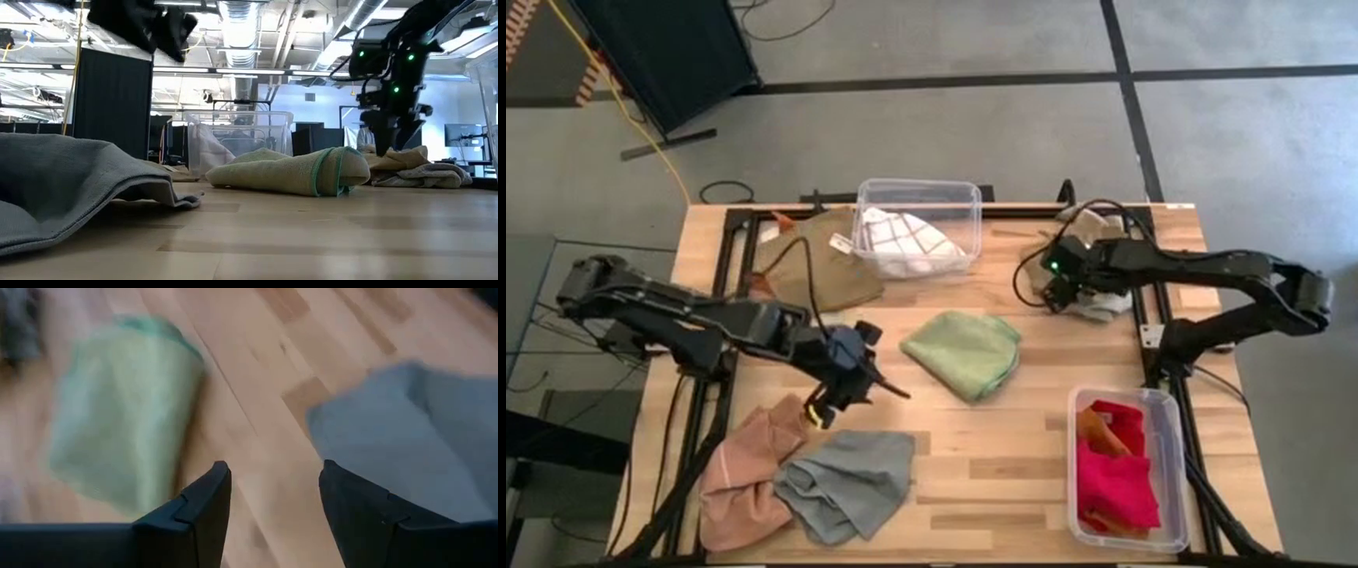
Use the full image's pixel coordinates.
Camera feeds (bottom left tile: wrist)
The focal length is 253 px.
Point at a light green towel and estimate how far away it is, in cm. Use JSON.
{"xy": [125, 435], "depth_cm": 26.2}
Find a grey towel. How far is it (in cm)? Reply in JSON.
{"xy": [421, 444], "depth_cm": 20.3}
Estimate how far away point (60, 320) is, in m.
0.37
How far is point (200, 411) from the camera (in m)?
0.29
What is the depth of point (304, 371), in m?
0.28
